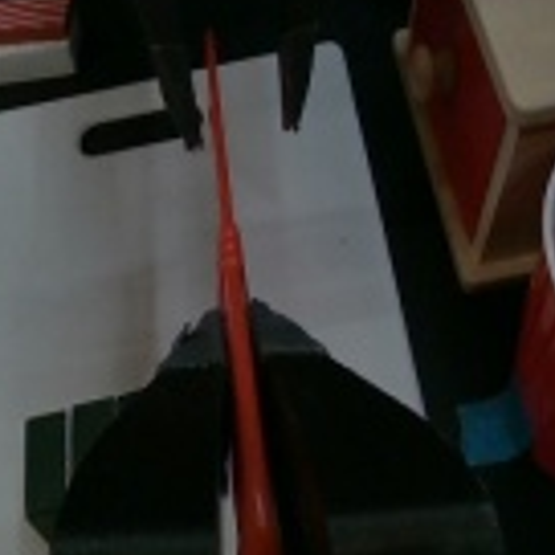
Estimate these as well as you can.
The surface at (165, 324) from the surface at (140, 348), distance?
1.8 cm

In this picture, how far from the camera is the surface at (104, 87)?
44.1 cm

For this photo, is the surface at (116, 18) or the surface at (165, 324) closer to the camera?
the surface at (165, 324)

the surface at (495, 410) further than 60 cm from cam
no

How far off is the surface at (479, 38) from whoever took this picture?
30.1 cm

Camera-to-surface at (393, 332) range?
35.5 cm

